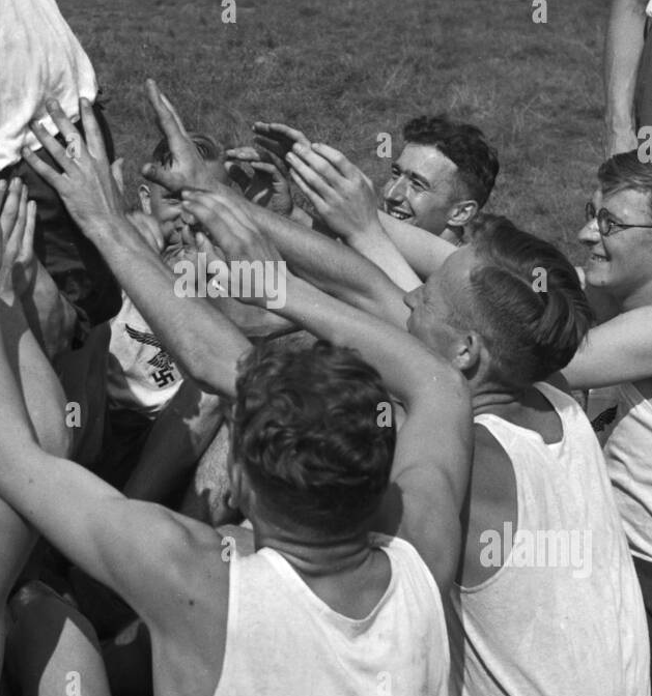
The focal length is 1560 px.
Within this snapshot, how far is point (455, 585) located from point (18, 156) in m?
1.54

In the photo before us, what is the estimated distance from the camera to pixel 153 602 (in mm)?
2579

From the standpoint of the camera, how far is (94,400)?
4.41 meters

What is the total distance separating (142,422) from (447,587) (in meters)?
1.75

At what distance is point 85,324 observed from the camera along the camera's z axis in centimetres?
406

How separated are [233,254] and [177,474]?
1140 millimetres

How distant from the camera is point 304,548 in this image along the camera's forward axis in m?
2.60

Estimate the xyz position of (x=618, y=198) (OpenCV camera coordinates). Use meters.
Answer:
(0.80, -0.41, 4.35)

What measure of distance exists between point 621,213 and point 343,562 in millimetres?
2028

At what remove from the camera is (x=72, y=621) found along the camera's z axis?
3.22 m

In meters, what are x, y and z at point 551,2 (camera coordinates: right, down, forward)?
(2.22, -3.41, 15.56)

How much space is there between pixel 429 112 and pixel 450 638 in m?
8.15

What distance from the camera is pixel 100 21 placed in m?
14.4

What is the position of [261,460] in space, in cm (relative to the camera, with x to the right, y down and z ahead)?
(-11, 19, 260)

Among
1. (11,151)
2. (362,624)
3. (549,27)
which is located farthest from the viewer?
(549,27)

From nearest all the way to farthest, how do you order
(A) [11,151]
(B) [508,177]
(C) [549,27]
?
(A) [11,151]
(B) [508,177]
(C) [549,27]

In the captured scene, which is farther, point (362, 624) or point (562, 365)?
point (562, 365)

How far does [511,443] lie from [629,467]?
956 millimetres

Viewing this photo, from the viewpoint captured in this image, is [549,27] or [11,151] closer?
[11,151]

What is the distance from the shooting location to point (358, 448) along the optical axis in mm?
2561

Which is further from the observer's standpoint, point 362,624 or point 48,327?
point 48,327

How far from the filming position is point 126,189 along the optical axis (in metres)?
7.73

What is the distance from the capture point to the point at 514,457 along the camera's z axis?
3265 mm
